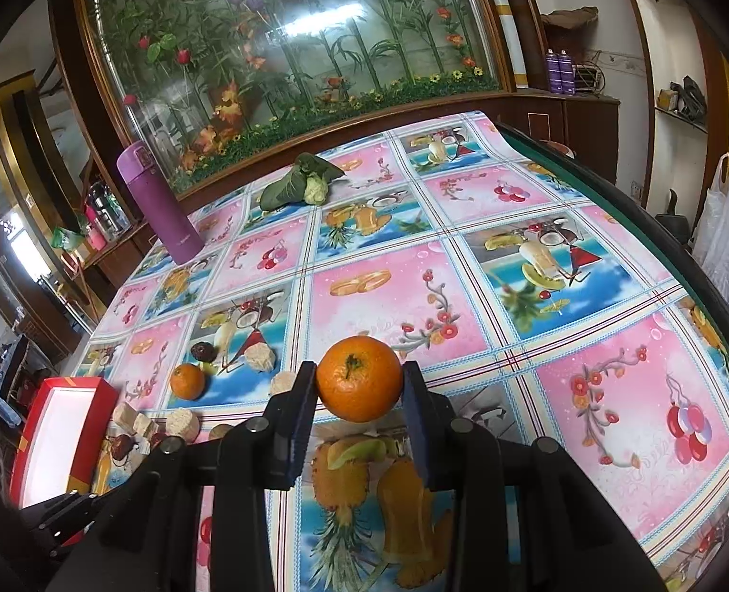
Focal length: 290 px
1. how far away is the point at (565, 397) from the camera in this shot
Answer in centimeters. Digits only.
12.9
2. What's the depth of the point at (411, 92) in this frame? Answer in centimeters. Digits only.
103.5
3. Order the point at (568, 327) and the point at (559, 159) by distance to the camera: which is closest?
point at (568, 327)
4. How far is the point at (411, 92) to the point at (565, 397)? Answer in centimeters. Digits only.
130.7
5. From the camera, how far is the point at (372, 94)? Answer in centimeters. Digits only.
104.9
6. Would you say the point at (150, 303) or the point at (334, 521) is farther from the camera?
point at (150, 303)
